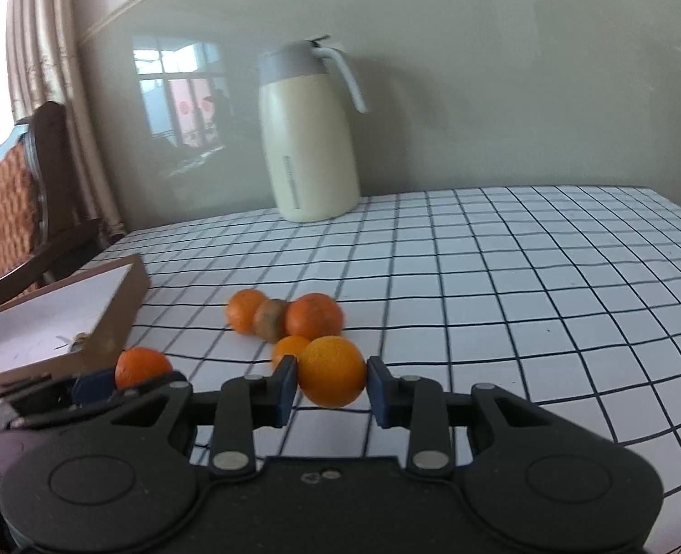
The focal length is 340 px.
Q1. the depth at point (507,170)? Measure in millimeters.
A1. 523 millimeters

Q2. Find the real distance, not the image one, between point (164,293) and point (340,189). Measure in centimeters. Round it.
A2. 28 centimeters

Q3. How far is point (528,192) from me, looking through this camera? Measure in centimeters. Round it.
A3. 48 centimeters

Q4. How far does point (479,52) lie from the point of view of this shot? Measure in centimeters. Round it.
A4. 44 centimeters

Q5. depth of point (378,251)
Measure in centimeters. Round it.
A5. 38 centimeters

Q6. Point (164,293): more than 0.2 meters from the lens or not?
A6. Yes

